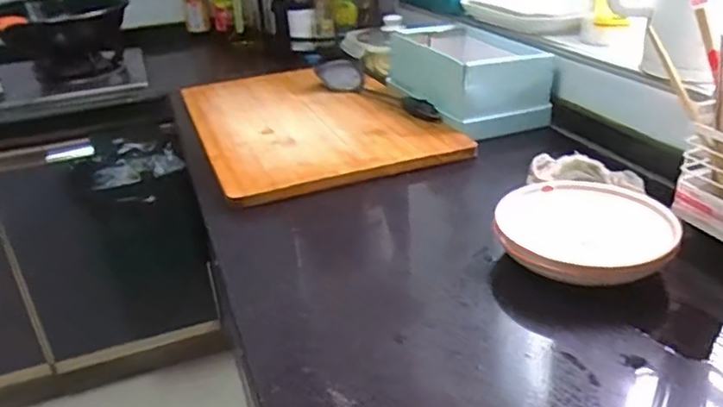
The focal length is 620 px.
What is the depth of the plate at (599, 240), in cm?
64.8
